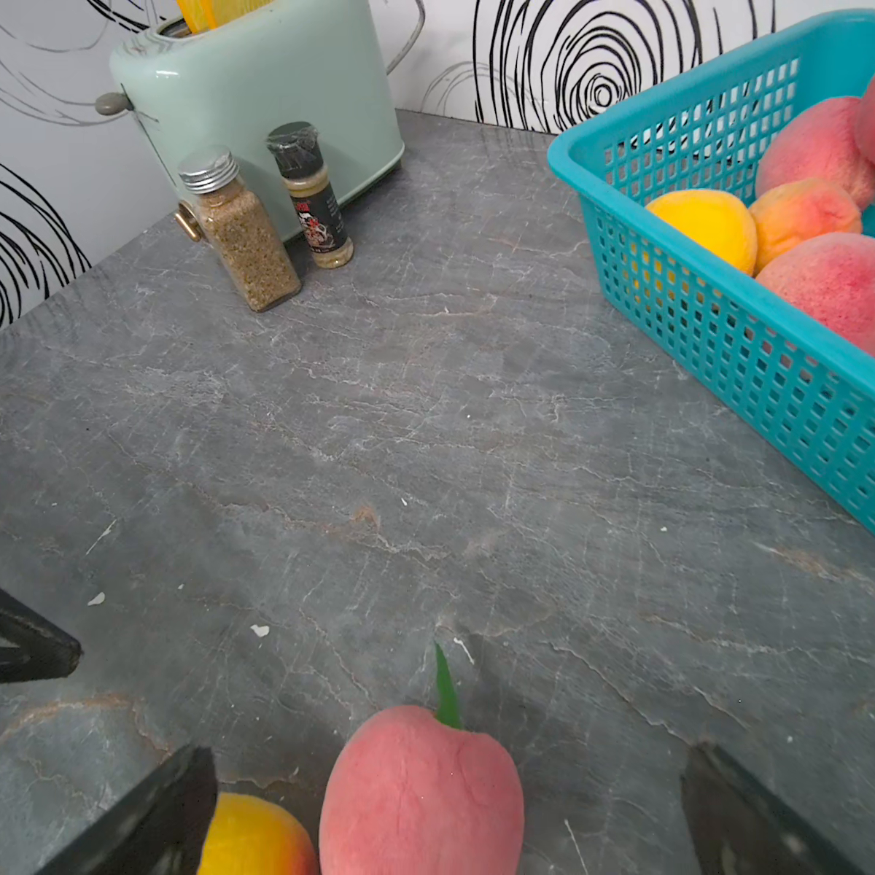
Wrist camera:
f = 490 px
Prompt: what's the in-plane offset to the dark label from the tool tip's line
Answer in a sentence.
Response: Move 11.5 cm left and 4.2 cm up.

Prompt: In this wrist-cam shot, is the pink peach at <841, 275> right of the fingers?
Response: Yep

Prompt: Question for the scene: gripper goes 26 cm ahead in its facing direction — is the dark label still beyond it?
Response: Yep

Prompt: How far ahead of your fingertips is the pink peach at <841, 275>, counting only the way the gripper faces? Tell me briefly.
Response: About 19.2 cm.

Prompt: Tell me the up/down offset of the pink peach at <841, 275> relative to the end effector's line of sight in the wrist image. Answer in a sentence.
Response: Moving 4.6 cm up aligns it.

